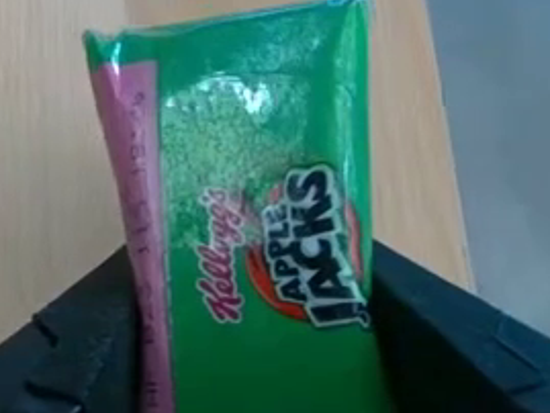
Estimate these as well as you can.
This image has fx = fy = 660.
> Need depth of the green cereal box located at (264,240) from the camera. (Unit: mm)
About 81 mm
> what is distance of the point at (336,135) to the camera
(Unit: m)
About 0.083 m
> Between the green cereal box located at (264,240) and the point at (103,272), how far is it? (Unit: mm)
About 23 mm
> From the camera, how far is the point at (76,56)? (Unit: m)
About 0.207 m
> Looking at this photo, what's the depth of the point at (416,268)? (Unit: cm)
About 9.4 cm
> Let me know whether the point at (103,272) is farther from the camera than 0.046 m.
Yep
